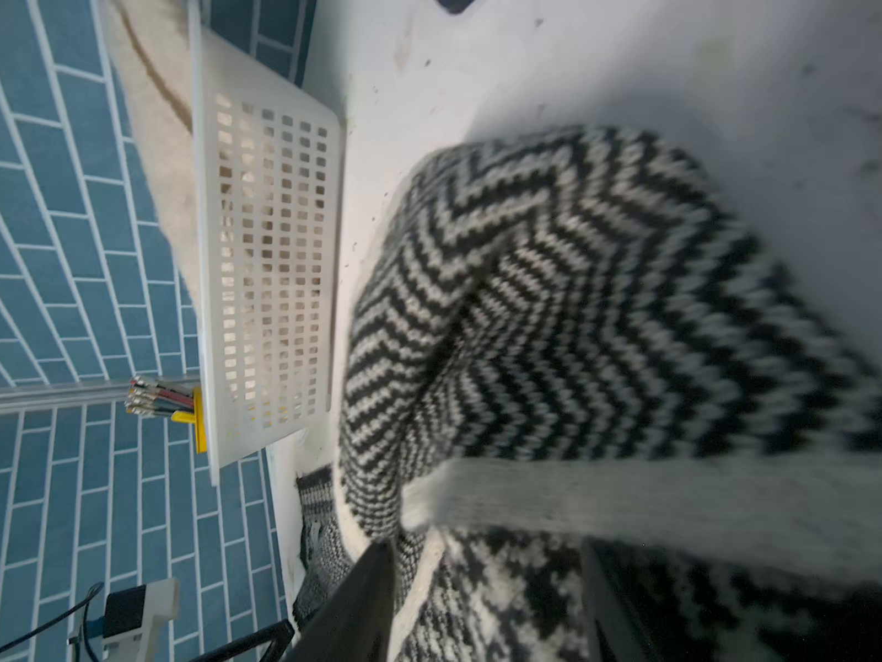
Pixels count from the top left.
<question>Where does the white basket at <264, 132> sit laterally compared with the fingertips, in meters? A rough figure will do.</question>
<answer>Measured left/right from the fingertips, the white basket at <264, 132> sits 0.16 meters left.</answer>
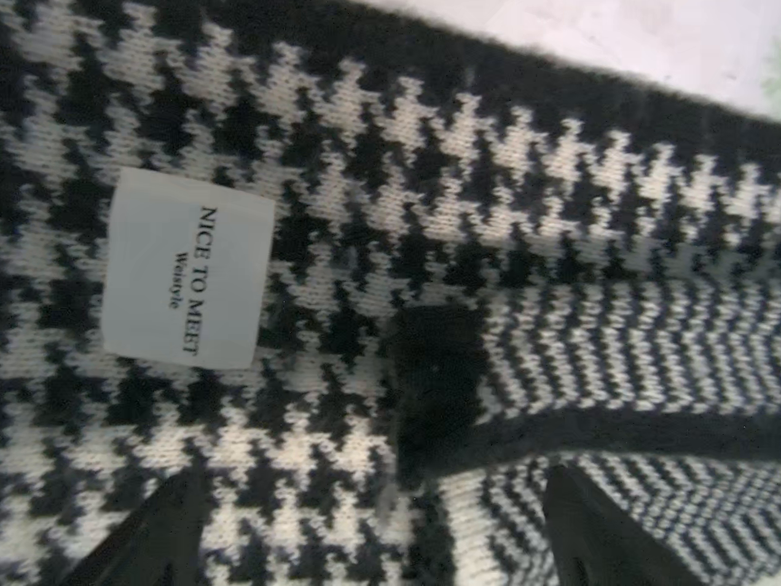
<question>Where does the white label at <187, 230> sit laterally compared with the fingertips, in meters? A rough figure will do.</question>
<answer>Measured left/right from the fingertips, the white label at <187, 230> sits 0.05 meters left.</answer>
